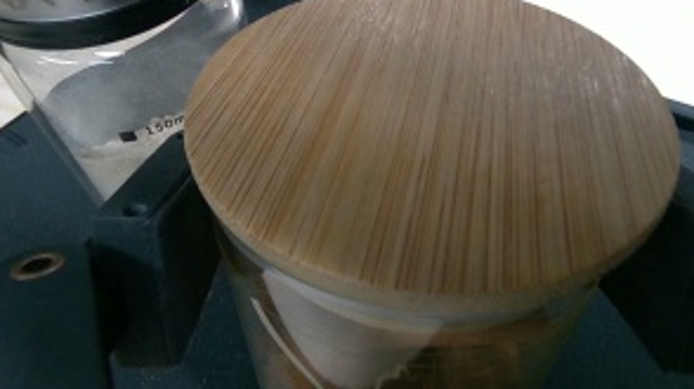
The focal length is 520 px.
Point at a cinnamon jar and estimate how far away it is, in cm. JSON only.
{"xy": [418, 225], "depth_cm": 5.6}
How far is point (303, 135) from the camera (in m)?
0.07
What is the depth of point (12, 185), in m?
0.19
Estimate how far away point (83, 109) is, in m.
0.11
